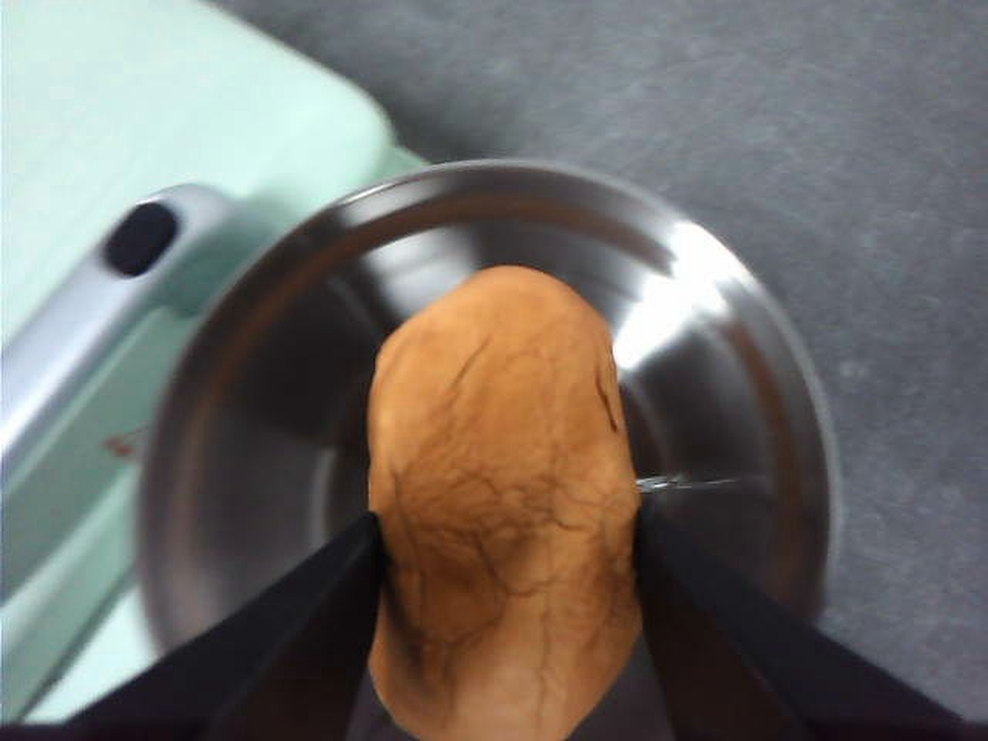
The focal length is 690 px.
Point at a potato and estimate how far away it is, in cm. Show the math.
Pixel: (505, 502)
Endpoints: (371, 505), (638, 502)
Span in pixels = sqrt((638 - 371)**2 + (505 - 502)**2) = 267 px
Real span ~ 4.5 cm
Distance from the camera = focal length * real span / span in pixels = 690 * 4.5 / 267 = 11.6 cm
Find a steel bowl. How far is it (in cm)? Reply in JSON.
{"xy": [255, 471], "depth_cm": 18.5}
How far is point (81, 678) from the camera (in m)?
0.225
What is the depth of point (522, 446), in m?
0.114
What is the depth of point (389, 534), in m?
0.112
